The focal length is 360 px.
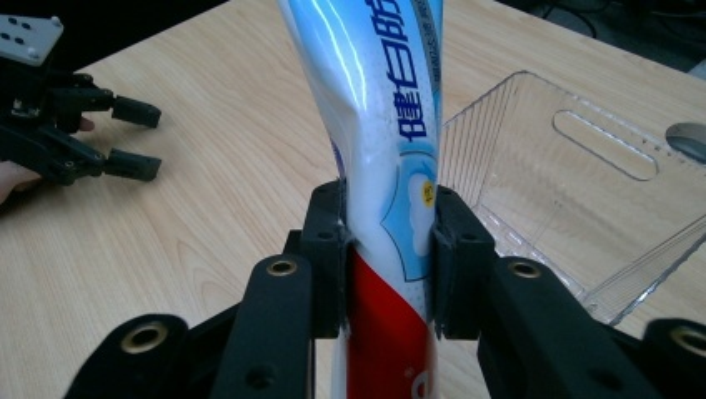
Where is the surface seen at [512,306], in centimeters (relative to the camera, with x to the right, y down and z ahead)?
(2.9, 1.9, 6.4)

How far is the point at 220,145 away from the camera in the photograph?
1.136 ft

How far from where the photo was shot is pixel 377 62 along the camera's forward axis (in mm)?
78

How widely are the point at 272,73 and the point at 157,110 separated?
12.6 centimetres

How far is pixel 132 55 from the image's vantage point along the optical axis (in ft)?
1.49

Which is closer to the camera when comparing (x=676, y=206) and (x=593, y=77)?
(x=676, y=206)

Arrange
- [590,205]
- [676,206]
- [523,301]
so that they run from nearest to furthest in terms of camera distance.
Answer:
[523,301] < [676,206] < [590,205]

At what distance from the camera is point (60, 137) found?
10.88 inches

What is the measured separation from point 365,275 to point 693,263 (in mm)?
278

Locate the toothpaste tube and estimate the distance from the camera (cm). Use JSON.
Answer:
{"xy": [378, 125], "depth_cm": 8.0}

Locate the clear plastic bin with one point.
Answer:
(573,190)

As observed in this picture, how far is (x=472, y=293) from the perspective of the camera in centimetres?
8.0

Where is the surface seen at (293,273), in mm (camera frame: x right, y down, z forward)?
(-11, 14, 72)

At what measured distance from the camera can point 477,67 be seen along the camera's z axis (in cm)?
38.1

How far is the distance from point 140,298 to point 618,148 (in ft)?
1.02

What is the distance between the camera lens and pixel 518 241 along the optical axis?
0.26 metres

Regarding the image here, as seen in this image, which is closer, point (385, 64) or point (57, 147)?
point (385, 64)

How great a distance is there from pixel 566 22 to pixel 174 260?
71.02 inches

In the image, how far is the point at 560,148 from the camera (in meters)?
0.20
